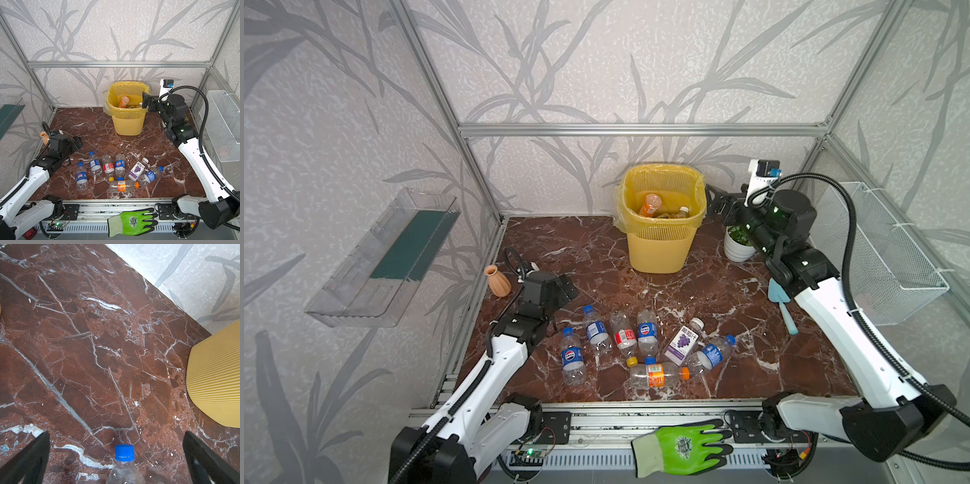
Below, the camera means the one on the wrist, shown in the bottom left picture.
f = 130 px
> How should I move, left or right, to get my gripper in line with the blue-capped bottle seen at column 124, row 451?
Right.
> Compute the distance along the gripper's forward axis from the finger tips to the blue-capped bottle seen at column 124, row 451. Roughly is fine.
6 centimetres.
